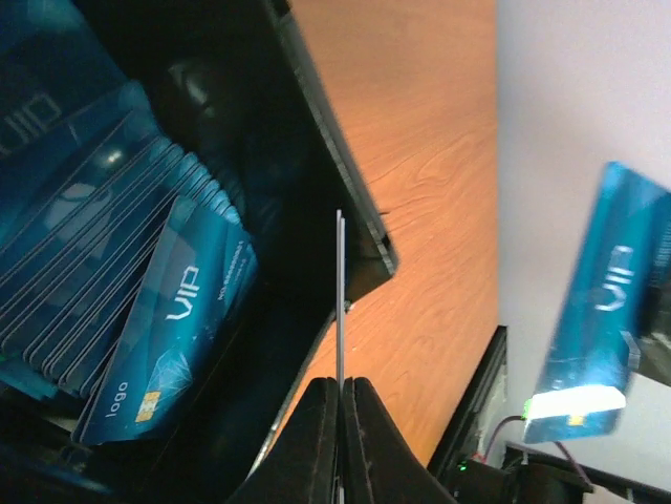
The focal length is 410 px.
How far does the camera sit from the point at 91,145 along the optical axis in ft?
0.402

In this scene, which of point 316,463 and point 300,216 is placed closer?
point 316,463

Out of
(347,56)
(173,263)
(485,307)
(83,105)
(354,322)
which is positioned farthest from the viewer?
(485,307)

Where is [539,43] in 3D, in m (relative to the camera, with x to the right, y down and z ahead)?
(0.293, -0.296, 0.573)

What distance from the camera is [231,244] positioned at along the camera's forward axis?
0.174 meters

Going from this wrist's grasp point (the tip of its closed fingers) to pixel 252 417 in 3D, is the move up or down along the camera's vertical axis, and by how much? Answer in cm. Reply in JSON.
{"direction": "down", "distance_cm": 3.4}

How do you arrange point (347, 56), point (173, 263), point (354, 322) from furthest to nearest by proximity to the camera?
point (354, 322), point (347, 56), point (173, 263)

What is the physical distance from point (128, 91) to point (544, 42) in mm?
619

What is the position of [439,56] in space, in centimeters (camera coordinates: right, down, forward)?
(10.4, -19.0, 39.4)

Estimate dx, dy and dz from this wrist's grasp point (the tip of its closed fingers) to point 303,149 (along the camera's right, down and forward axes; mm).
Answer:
(-11, -69, 39)

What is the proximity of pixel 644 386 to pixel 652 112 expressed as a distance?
0.422 metres

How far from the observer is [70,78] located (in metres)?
0.119

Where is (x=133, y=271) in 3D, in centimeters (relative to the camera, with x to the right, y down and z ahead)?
(-6.6, 0.6, 13.5)

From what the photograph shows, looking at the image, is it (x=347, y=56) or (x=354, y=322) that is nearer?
(x=347, y=56)

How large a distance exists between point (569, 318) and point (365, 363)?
0.208 m

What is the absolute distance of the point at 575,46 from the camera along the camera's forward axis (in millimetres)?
554

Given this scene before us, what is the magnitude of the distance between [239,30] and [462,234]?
16.90 inches

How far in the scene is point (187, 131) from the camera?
14.6 centimetres

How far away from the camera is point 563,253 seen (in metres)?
0.657

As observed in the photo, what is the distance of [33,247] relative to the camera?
11.1 cm

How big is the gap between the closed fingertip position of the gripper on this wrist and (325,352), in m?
0.179

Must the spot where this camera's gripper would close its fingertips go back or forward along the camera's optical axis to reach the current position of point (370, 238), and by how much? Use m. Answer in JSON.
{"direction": "forward", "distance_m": 0.059}

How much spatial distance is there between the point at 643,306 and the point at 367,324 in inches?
7.86

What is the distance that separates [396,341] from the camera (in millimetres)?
363

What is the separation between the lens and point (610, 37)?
1.746 ft

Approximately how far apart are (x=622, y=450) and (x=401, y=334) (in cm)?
62.6
